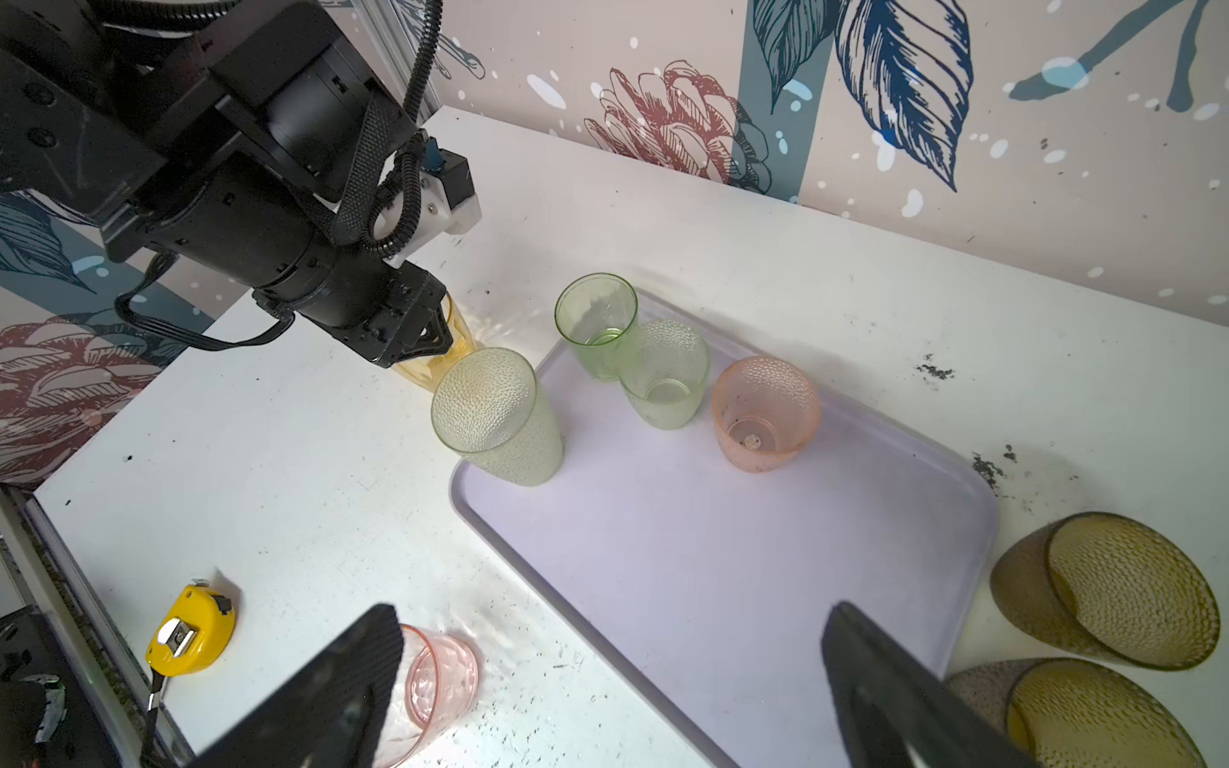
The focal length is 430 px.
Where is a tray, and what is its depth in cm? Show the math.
Pixel: (693, 561)
Edges: (606, 658), (854, 401)
Size in the image = sqrt((854 - 606)**2 + (658 - 401)**2) = 357 px
Physical size ~ 28.2 cm
Depth = focal length * physical size / size in the image = 430 * 28.2 / 357 = 34.0 cm
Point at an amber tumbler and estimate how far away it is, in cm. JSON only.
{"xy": [1094, 582], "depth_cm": 28.1}
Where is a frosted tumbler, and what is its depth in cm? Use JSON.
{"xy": [493, 417], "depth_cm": 31.4}
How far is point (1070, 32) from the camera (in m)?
0.307
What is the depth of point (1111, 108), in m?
0.322
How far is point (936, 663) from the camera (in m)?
0.286
